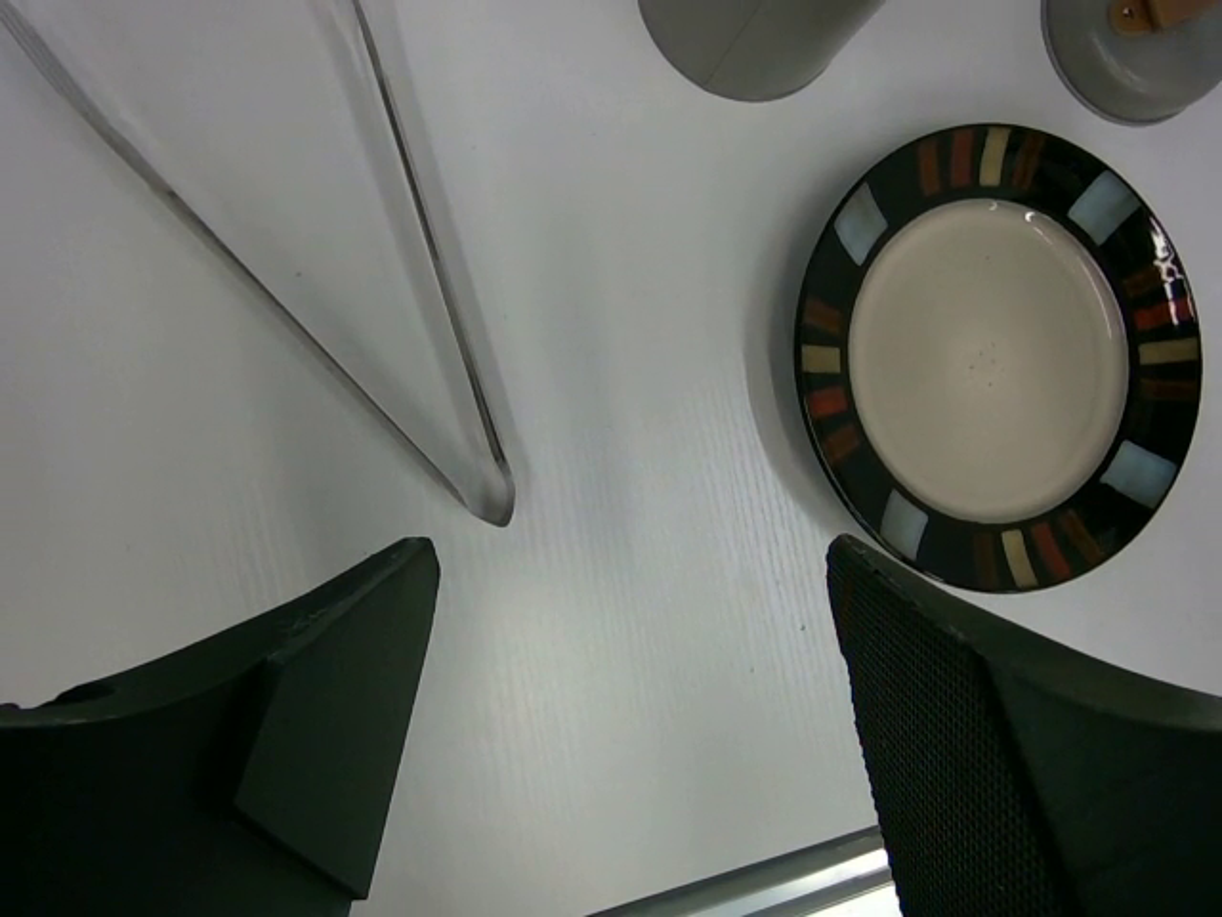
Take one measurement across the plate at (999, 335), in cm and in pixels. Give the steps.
Real size ≈ 22.1 cm
Edges: (997, 125), (997, 591)
Size in pixels = 591 - 125 = 466 px
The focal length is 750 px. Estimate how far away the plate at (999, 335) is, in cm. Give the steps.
Distance from the camera = focal length × real size / size in pixels = 750 × 22.1 / 466 = 35.6 cm
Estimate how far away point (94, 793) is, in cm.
5.8
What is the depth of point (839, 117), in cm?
36.1
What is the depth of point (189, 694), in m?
0.074
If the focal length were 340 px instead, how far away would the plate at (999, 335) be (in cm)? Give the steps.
Distance from the camera = focal length × real size / size in pixels = 340 × 22.1 / 466 = 16.1 cm
